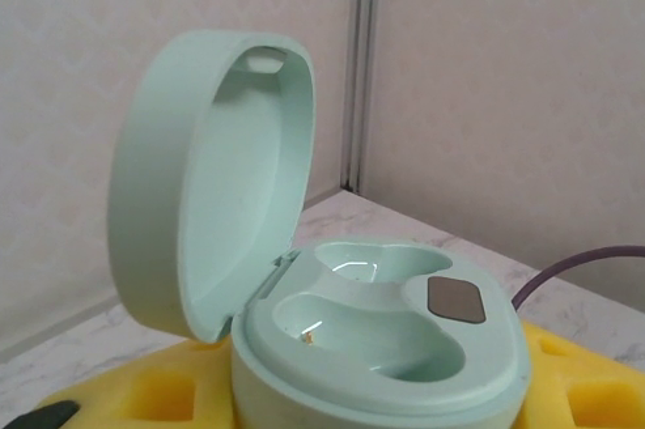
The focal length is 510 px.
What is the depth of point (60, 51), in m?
0.50
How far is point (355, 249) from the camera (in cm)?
9.7
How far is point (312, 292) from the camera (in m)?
0.07
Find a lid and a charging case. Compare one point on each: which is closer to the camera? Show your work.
Lid: at (215, 143), depth ≈ 7.7 cm
Charging case: at (325, 365), depth ≈ 5.7 cm
Compare the depths: 5.7 < 7.7
Answer: charging case
